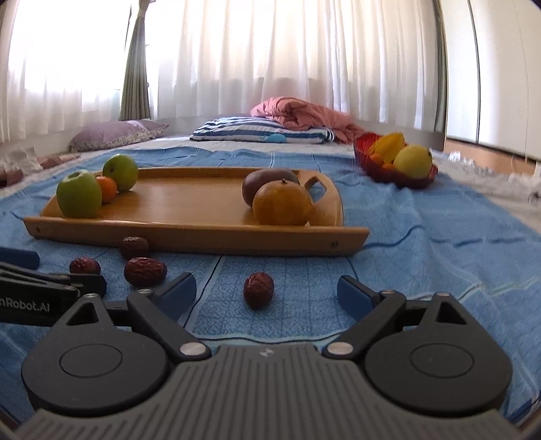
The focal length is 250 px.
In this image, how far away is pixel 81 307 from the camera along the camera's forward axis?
2.68 inches

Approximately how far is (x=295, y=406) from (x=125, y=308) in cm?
7.1

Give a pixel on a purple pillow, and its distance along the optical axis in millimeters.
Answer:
(114, 133), 1190 millimeters

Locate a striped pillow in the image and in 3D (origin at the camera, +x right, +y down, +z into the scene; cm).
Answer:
(256, 133), at (-5.2, -38.7, 115.8)

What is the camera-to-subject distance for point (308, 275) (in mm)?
184

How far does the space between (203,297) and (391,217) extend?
0.24 m

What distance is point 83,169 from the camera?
1.713ft

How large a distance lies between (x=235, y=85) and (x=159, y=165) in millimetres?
1352

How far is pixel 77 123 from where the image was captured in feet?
3.64

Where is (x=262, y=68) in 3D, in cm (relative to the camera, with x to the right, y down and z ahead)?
(-3.4, -101.0, 153.6)

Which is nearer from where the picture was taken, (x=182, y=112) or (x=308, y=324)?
(x=308, y=324)

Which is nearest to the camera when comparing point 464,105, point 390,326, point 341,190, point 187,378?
point 187,378

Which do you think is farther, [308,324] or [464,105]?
[464,105]

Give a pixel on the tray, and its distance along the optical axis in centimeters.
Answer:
(195, 233), 20.1 centimeters

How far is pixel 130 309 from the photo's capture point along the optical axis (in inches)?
3.00

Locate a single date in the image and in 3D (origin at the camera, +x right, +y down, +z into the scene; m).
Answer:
[259,289], at (-0.005, 0.044, 0.147)

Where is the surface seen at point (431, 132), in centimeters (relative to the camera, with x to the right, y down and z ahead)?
(122.8, -62.2, 153.1)

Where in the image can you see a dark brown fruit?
[255,184]

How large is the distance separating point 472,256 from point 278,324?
0.724 feet

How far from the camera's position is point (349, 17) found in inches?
51.75

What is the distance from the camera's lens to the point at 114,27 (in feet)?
4.19

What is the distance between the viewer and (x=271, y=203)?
214 mm

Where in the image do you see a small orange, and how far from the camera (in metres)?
[107,189], 0.286 metres
